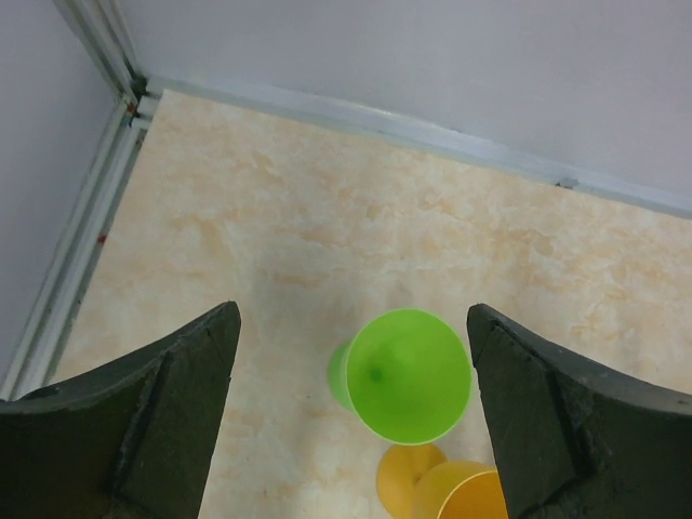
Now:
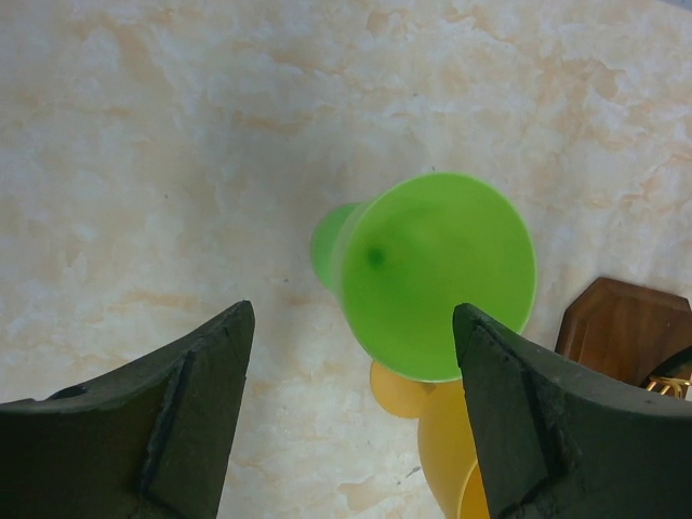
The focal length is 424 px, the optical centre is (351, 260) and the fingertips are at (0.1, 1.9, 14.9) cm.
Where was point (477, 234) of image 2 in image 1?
[436, 349]
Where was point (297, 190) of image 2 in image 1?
[318, 327]
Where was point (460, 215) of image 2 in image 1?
[425, 337]
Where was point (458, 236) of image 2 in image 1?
[427, 352]
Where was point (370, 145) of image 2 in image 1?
[371, 294]
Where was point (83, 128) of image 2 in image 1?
[172, 285]
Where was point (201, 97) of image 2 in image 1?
[252, 264]
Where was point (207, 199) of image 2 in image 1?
[251, 334]
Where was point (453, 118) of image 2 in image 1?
[431, 273]
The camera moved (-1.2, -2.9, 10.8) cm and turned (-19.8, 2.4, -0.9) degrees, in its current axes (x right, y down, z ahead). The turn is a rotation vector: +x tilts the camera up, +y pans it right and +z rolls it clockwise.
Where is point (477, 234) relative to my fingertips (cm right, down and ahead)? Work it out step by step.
Match in image 1: (436, 349)
Lens distortion: small
Without the rotation = (436, 349) rotated by (19.8, -2.4, 0.9) degrees = (416, 202)
Disparity in x = 416 - 477 = -61 px
Pixels from centre = 416 - 351 = 65 px
Depth = (focal length × move right - pixels from centre × move ahead) / disparity = (424 × (-1.2) - 65 × 10.8) / (-61) = (-508.8 - 702) / (-61) = -1210.8 / (-61) = 19.8 cm
Right of the camera = (x - centre x) × depth / focal length = (477 - 351) × 19.8 / 424 = 5.9 cm
Down from the camera = (y - centre y) × depth / focal length = (234 - 260) × 19.8 / 424 = -1.2 cm
Offset = (right, down, depth) - fingertips = (5.9, -1.2, 19.8) - (0.1, 1.9, 14.9) = (5.8, -3.1, 4.9) cm
If I closed now, would that point be between the fingertips? no
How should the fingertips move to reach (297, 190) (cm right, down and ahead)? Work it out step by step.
Match in image 1: (318, 327)
Lens distortion: small, but the parallax is too slight for a reliable depth
Depth by eye ≈ 31.5 cm
Right of the camera = (x - centre x) × depth / focal length = (297 - 351) × 31.5 / 424 = -4.0 cm
Down from the camera = (y - centre y) × depth / focal length = (190 - 260) × 31.5 / 424 = -5.2 cm
Offset = (right, down, depth) - fingertips = (-4.0, -5.2, 31.5) - (0.1, 1.9, 14.9) = (-4.1, -7.1, 16.6) cm
If I closed now, would that point be between the fingertips? no
